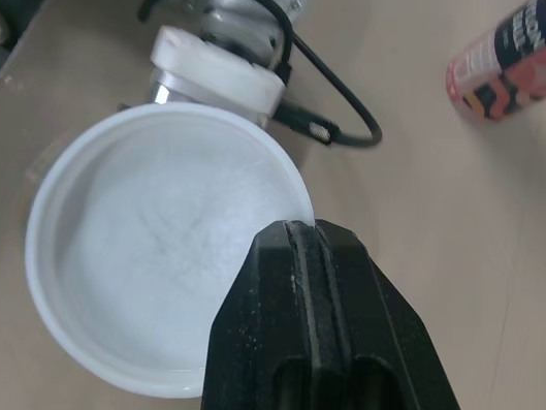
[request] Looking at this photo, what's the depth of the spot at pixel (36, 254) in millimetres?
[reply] 88
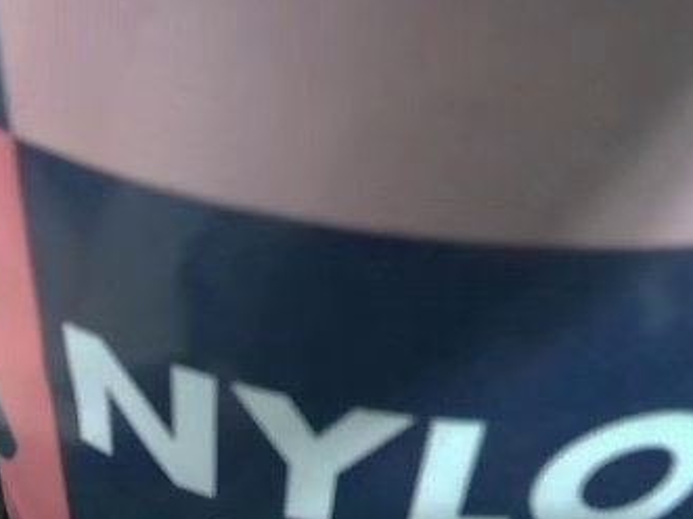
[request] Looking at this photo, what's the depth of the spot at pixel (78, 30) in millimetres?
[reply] 41
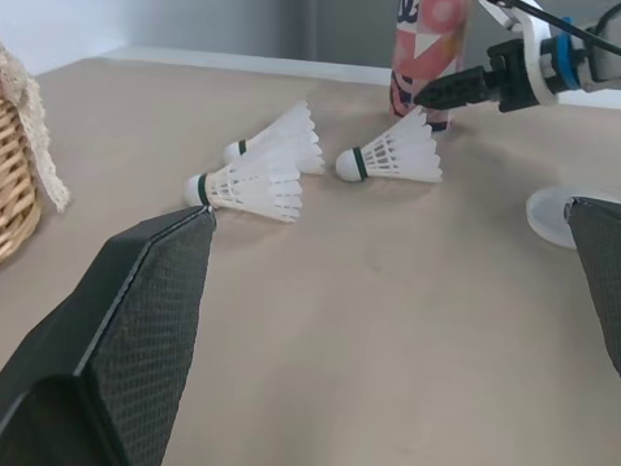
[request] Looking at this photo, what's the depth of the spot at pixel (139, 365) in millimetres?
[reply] 69
